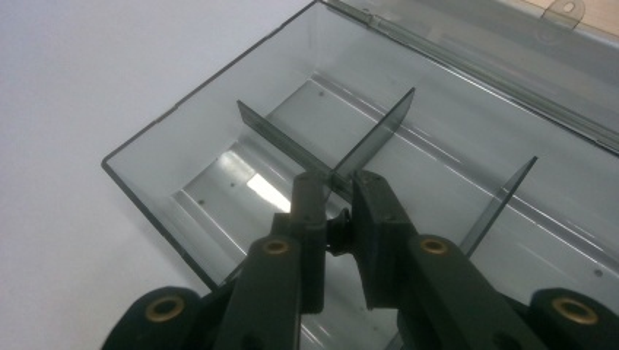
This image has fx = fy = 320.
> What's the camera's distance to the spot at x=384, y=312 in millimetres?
about 129 mm
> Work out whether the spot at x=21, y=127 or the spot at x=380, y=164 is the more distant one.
the spot at x=21, y=127
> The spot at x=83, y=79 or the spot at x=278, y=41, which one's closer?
the spot at x=278, y=41
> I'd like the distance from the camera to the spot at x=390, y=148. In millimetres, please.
about 161 mm
